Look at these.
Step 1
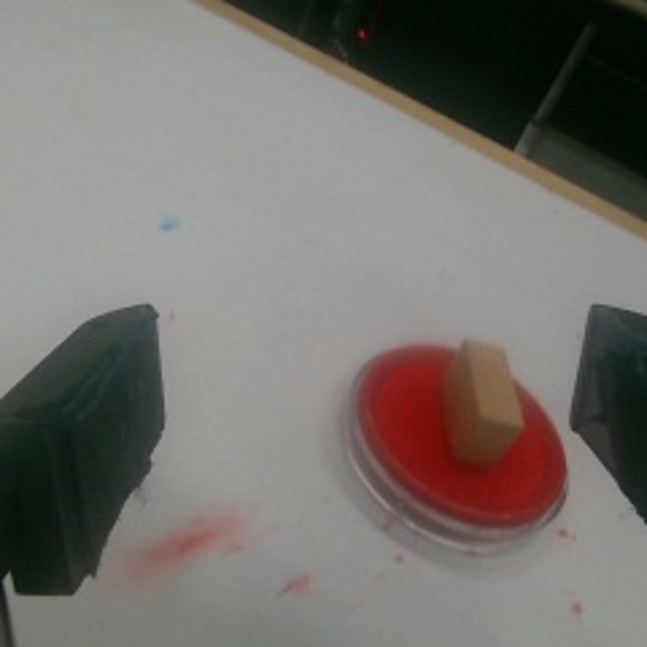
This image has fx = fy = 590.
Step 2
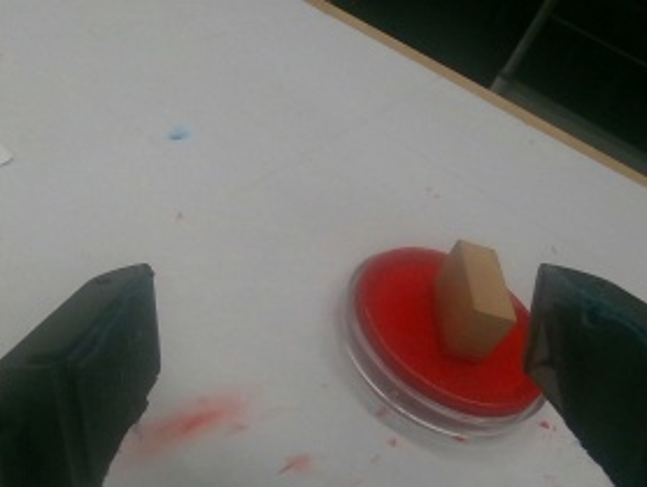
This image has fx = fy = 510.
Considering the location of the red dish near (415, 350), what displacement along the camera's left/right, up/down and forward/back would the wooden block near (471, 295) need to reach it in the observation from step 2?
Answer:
1.6 centimetres left, 1.9 centimetres down, 0.7 centimetres forward.
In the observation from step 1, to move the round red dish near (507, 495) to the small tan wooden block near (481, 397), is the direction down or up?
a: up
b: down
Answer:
a
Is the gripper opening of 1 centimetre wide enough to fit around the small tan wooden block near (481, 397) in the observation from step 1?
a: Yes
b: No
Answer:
b
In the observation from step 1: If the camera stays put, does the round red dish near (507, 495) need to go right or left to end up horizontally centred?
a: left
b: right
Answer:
a
